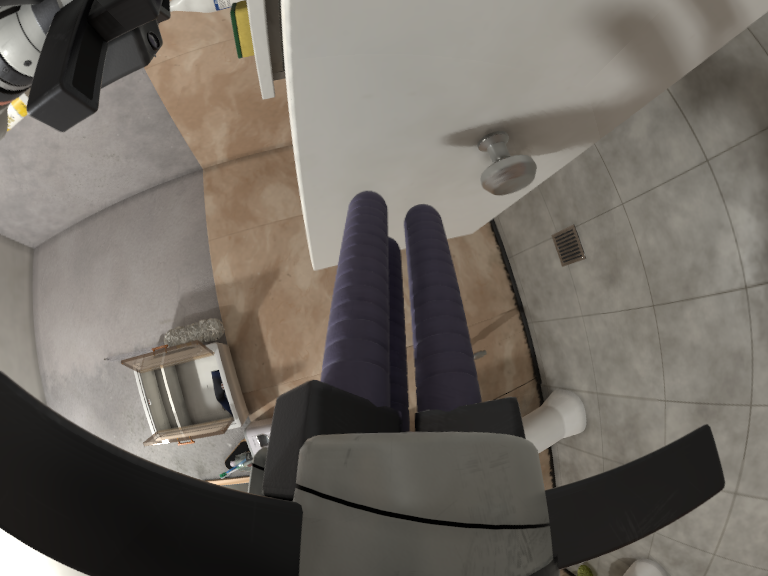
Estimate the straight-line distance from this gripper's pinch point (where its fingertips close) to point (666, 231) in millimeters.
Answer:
816

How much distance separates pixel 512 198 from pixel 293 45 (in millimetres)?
268

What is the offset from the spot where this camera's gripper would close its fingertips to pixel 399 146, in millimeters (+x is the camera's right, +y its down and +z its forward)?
(4, -39, 1)

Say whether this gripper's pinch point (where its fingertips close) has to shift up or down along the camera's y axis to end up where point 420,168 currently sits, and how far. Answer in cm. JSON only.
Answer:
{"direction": "up", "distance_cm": 4.0}

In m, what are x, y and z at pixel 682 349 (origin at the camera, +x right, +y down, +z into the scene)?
(0.806, 0.166, 0.503)

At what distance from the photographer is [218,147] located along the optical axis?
3.202 feet

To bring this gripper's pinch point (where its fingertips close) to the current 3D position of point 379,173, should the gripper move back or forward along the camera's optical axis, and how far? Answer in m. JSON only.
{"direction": "forward", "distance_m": 0.025}

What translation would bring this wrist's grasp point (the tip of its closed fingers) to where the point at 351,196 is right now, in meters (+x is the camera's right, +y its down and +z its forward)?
(-0.024, -0.026, 0.045)

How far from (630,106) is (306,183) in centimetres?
21.4

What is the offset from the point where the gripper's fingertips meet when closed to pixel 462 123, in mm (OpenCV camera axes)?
(36, -49, -8)

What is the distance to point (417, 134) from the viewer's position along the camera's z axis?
0.431 ft

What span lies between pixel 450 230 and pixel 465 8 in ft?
0.96

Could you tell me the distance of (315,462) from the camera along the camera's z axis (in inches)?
1.50

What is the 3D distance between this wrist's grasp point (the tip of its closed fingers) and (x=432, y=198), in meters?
0.10

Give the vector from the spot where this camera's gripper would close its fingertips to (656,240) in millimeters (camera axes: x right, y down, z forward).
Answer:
(714, -93, 408)

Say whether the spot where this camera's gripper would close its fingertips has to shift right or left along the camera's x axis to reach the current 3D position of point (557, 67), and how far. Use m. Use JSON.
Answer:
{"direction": "right", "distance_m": 0.073}

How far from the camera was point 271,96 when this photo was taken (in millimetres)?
389

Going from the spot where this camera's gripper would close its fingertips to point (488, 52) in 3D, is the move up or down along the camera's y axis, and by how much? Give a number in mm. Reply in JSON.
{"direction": "up", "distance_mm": 55}

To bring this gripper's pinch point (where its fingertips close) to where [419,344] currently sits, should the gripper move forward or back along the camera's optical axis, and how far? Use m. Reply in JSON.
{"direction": "back", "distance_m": 0.057}

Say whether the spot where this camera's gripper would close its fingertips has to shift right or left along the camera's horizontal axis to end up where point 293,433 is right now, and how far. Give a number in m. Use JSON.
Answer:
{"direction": "left", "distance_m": 0.020}
